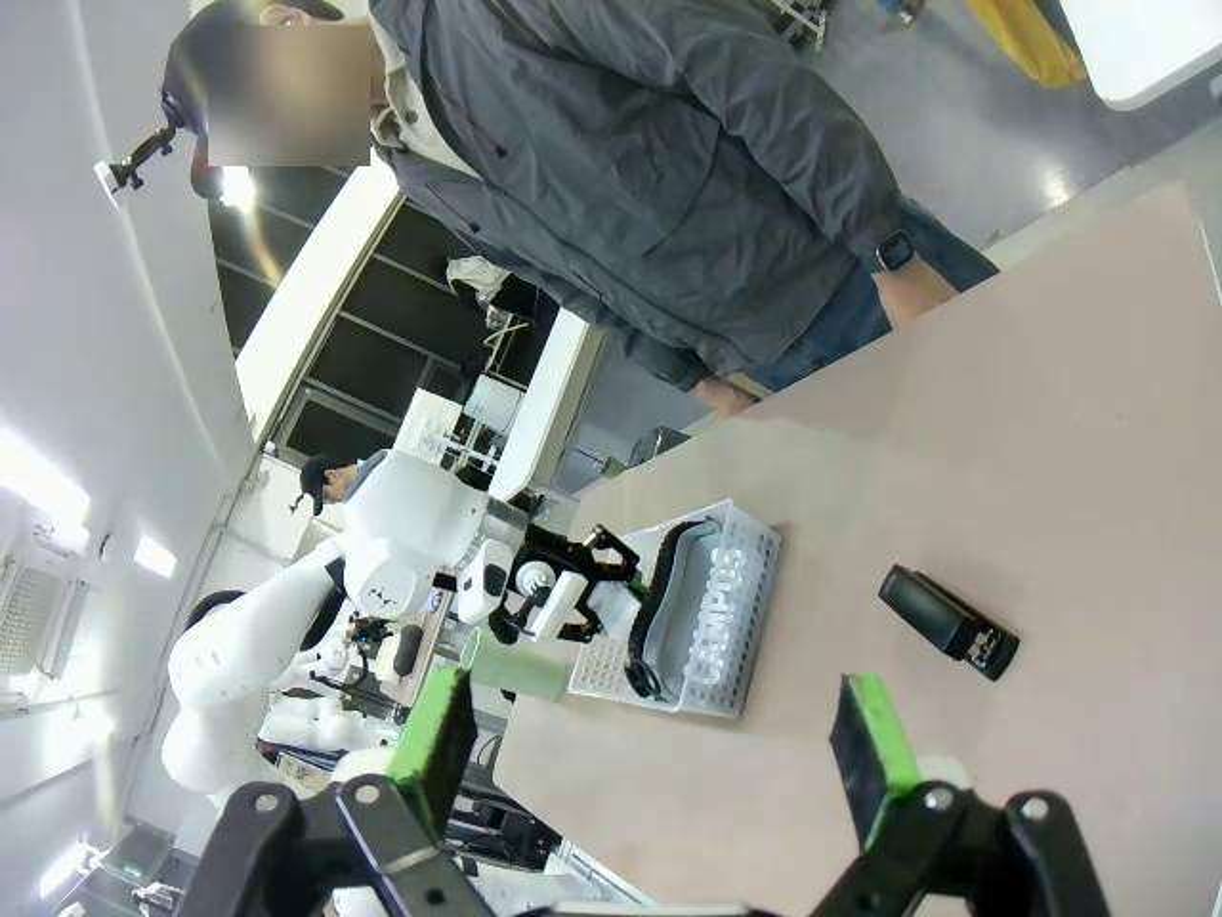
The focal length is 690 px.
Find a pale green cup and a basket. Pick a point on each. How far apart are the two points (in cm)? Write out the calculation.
Pale green cup: pixel (499, 667), depth ≈ 99.5 cm
Basket: pixel (718, 631), depth ≈ 65.1 cm
Offset in the image plane ≈ 30.3 cm
Depth offset = 99.5 - 65.1 = 34.4 cm
Distance = √(offset in the image plane² + depth offset²) = √(30.3² + 34.4²) = 45.8 cm
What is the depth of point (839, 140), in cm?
54.1
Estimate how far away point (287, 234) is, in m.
4.635
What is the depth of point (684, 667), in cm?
65.1
